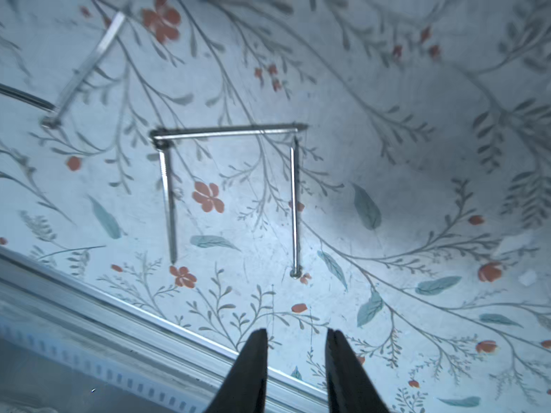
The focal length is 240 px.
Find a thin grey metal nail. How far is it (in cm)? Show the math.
Location: (296, 272)
Edge pixels: (295, 137), (295, 278)
Apparent size = 278 − 137 = 141 px
Real size ≈ 7.8 cm
Depth = focal length × real size ÷ apparent size = 240 × 7.8 ÷ 141 = 13.3 cm
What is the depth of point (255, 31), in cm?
9.4
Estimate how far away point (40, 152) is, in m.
0.134
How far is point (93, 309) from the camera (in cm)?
19.4
